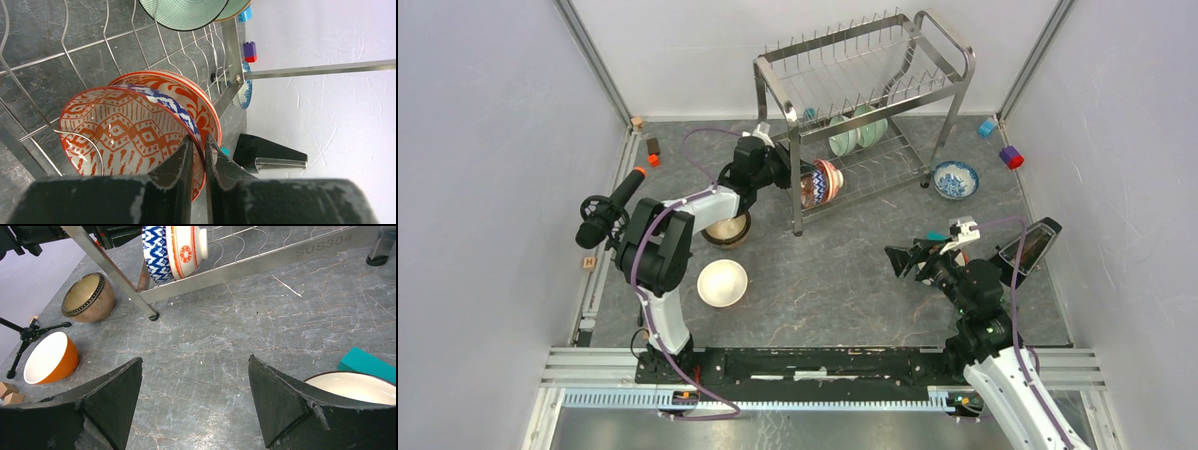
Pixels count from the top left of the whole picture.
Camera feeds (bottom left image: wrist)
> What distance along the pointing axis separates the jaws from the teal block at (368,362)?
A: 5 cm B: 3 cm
B
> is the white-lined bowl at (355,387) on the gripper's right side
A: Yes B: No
A
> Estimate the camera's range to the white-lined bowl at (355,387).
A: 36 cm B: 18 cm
B
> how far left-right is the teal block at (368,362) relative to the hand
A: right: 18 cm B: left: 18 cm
A
